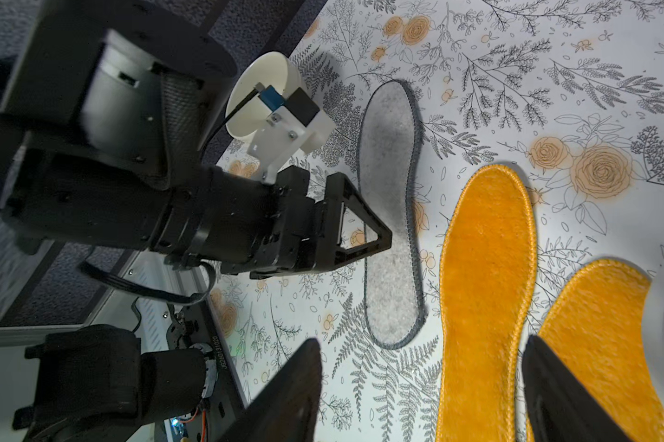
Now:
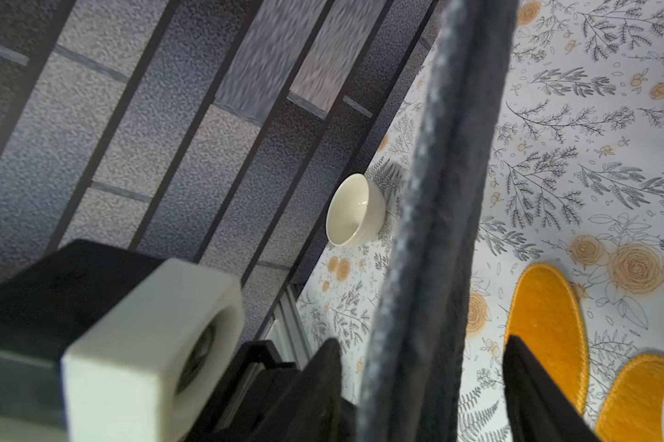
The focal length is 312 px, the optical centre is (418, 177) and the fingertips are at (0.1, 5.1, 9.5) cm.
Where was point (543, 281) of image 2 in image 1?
[495, 184]
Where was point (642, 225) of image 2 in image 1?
[614, 126]
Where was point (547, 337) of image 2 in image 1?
[494, 244]
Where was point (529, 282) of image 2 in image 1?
[479, 186]
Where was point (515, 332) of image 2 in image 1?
[457, 241]
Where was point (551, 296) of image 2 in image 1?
[503, 200]
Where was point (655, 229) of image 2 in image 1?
[628, 131]
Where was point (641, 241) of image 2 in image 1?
[610, 144]
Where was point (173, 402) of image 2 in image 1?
out of view
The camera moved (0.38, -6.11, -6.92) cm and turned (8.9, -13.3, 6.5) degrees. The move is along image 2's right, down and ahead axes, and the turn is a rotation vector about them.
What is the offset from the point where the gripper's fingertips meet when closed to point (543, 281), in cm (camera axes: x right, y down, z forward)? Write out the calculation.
Same point in image 1: (495, 184)
Lens distortion: small, but non-square pixels can throw off triangulation
Depth ≈ 30.6 cm
Right of the camera ≈ 12.2 cm
Down from the camera ≈ 9.5 cm
From the fingertips = (right, down, depth) − fingertips = (12.2, 9.5, 30.6) − (0.1, 5.1, 9.5) = (12.1, 4.4, 21.1) cm
If I closed now, would that point be between the fingertips? no
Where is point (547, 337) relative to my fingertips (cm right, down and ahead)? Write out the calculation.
Same point in image 1: (494, 244)
Lens distortion: small
Corrected for the turn = (494, 244) rotated by (-8.9, 13.3, -6.5) degrees = (594, 291)
Shift in x = 594 − 547 = 47 px
Pixels from centre = 594 − 418 = 176 px
Depth = (focal length × move right − pixels from centre × move ahead) / shift = (312 × 0.38 − 176 × (-6.92)) / 47 = (118.56 − (-1217.92)) / 47 = 1336.48 / 47 = 28.4 cm
Right of the camera ≈ 11.8 cm
Down from the camera ≈ 13.7 cm
From the fingertips = (right, down, depth) − fingertips = (11.8, 13.7, 28.4) − (0.1, 5.1, 9.5) = (11.7, 8.6, 18.9) cm
If I closed now, would that point be between the fingertips? no
